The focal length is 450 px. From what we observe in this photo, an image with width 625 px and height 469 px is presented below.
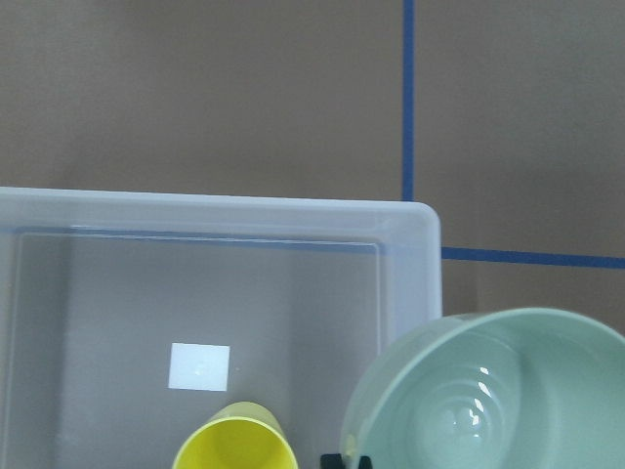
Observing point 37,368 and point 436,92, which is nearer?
point 37,368

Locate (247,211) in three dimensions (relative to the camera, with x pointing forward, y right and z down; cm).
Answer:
(29.6, -4.3, -1.7)

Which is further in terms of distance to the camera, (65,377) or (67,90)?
(67,90)

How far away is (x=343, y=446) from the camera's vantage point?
176 millimetres

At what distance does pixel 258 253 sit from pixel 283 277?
1.14 inches

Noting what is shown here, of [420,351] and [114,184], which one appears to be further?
[114,184]

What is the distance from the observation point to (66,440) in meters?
0.343

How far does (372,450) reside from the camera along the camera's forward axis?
20.5 cm

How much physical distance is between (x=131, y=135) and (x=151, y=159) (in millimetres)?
27

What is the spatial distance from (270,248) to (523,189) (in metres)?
0.229

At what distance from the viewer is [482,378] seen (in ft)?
0.701

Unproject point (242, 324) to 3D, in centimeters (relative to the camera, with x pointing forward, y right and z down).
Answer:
(36.5, -5.7, 7.1)

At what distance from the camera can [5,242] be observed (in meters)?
0.343

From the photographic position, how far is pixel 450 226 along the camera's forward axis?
0.391 metres

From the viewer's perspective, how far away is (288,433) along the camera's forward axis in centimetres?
35.9

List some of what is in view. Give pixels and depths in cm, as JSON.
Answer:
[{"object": "pale green bowl", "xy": [488, 391], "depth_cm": 21.4}, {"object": "yellow cup", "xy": [236, 442], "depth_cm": 34.3}]

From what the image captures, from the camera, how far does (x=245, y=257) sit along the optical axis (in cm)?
37.2

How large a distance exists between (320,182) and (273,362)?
0.153 meters
